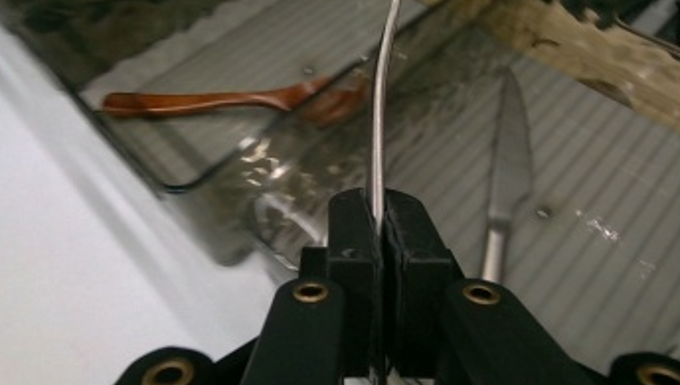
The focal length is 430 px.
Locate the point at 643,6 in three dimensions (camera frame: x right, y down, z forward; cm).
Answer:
(17.5, -10.7, 25.1)

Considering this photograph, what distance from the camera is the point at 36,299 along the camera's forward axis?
212 millimetres

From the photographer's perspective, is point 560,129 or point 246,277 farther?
point 560,129

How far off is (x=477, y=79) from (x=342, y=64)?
88 mm

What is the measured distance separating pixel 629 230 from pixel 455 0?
145 mm

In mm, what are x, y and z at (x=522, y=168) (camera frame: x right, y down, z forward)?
(101, -13, 241)

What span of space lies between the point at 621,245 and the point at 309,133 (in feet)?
0.54

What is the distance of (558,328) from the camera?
197 millimetres

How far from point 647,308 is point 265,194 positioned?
0.595 feet

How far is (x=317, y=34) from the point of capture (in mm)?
308

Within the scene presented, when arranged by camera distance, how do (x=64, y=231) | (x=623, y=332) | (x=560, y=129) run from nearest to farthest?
(x=623, y=332) < (x=64, y=231) < (x=560, y=129)

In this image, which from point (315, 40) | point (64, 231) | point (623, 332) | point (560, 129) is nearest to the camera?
point (623, 332)

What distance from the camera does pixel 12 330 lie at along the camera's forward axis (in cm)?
20.4

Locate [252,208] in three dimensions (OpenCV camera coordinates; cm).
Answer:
(-3.8, 0.7, 18.4)

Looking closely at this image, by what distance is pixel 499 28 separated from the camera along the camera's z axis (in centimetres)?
26.0

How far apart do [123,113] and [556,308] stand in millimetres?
267

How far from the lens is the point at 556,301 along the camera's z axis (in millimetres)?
204

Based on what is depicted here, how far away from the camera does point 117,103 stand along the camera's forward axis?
0.27m

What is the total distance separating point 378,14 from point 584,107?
15.3 centimetres

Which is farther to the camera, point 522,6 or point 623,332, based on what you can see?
point 522,6

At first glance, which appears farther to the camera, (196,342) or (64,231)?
(64,231)

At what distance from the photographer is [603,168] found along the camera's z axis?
0.24 m

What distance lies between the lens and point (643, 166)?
242 mm
